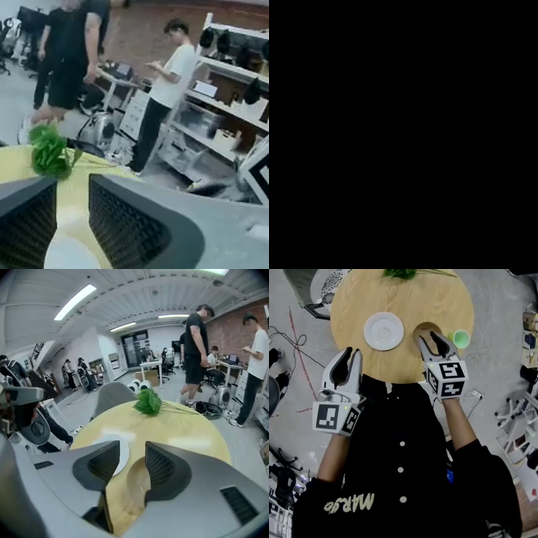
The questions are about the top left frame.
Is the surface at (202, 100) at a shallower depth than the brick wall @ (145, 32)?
Yes
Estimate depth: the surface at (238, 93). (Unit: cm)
250.0 cm
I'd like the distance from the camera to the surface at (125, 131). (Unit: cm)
307.6 cm
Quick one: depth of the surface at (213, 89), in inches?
94.0 in
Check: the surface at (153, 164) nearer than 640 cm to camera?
Yes
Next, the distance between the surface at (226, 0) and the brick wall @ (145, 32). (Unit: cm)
165.1 cm
